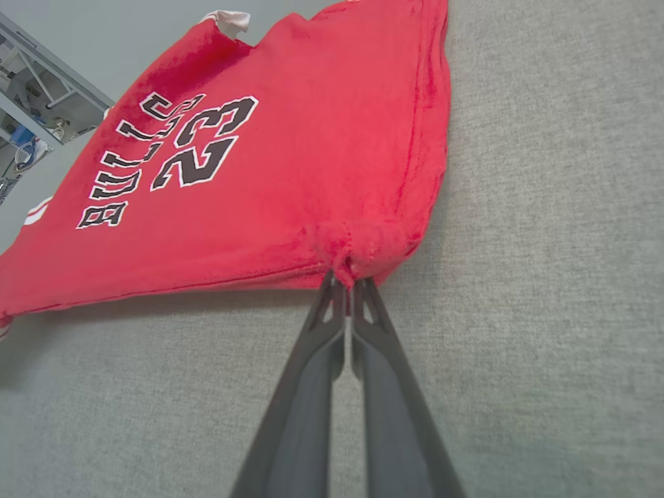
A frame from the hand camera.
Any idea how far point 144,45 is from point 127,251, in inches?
Approx. 21.6 in.
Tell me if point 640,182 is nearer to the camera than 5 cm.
No.
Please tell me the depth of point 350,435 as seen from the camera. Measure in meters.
Approx. 0.130 m.
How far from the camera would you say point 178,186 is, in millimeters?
Approx. 238 mm.
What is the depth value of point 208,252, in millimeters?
Approx. 189 mm.
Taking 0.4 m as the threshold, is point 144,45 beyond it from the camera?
Yes.
